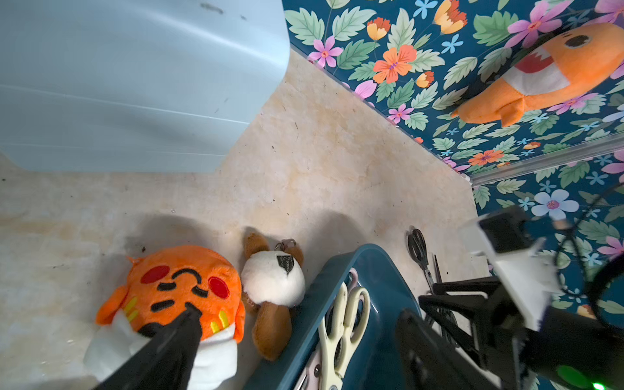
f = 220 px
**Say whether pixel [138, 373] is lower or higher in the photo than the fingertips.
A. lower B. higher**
A

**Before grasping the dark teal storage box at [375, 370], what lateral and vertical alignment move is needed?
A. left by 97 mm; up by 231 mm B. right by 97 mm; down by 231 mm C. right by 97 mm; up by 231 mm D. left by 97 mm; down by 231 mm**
B

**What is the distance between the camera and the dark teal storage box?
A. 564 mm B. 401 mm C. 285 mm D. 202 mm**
C

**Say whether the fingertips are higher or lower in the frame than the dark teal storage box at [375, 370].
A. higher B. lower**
A

